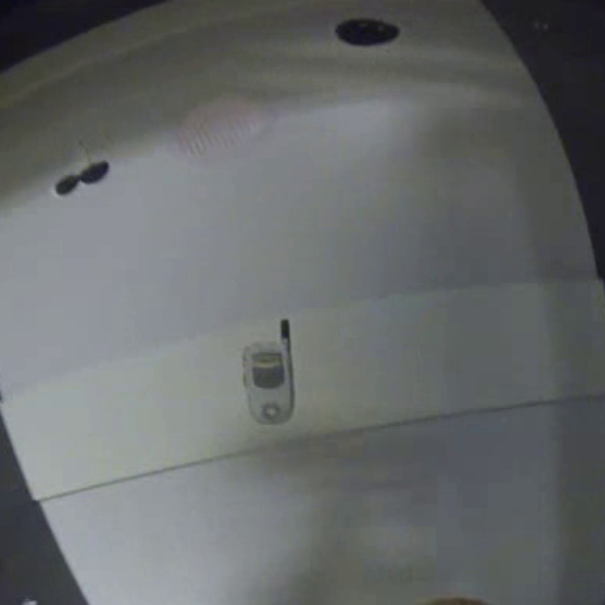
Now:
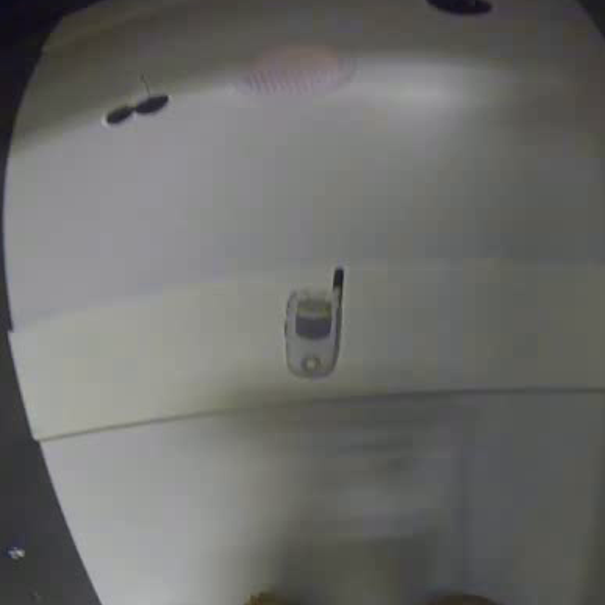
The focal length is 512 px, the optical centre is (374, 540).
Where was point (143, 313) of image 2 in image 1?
[116, 376]
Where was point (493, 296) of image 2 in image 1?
[428, 328]
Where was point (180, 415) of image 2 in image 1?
[163, 467]
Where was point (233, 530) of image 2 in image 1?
[224, 565]
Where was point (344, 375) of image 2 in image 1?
[303, 418]
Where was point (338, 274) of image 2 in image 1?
[284, 325]
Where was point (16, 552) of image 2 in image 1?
[29, 603]
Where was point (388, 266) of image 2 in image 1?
[328, 312]
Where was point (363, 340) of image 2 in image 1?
[316, 383]
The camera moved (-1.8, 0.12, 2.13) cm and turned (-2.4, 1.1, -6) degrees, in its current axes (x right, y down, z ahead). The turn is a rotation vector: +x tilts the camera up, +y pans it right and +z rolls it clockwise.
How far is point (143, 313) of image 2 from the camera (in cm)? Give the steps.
Match in image 1: (116, 376)
Lens distortion: too large to triangulate
Estimated depth ≈ 19.9 cm
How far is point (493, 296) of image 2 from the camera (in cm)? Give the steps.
Match in image 1: (428, 328)
Lens distortion: too large to triangulate
Estimated depth ≈ 19.7 cm
